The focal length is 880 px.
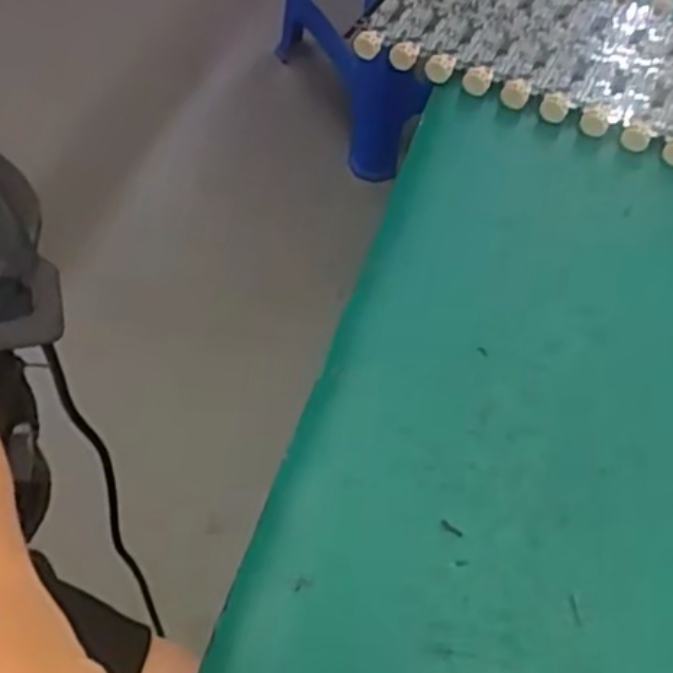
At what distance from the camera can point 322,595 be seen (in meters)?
0.225

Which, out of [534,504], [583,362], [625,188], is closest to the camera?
[534,504]

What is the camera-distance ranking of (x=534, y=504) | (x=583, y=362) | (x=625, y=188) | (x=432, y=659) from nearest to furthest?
1. (x=432, y=659)
2. (x=534, y=504)
3. (x=583, y=362)
4. (x=625, y=188)

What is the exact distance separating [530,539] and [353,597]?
4.8cm

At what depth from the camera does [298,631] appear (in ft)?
0.719

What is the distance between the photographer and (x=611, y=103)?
1.052 feet

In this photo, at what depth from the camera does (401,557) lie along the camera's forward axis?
9.05 inches

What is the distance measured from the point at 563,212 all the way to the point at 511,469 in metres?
0.099

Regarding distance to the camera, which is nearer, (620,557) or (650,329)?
(620,557)

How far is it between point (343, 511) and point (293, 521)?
0.014 meters

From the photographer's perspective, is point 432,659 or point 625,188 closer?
point 432,659

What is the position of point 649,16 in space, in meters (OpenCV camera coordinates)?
(0.127, -0.130, 0.346)

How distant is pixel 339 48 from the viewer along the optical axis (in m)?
1.373

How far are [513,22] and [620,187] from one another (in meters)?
0.090

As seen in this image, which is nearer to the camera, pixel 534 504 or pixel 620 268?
pixel 534 504

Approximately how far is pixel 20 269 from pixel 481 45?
0.239 metres

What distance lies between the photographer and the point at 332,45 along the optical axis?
4.523 feet

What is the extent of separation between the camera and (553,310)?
0.270 meters

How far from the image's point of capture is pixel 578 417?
0.251 meters

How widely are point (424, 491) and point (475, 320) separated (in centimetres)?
5.8

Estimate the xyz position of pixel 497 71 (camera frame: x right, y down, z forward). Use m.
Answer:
(0.062, -0.102, 0.332)

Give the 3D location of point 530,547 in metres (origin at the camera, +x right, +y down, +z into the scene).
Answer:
(0.050, 0.055, 0.229)

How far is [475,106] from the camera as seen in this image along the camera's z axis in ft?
1.087
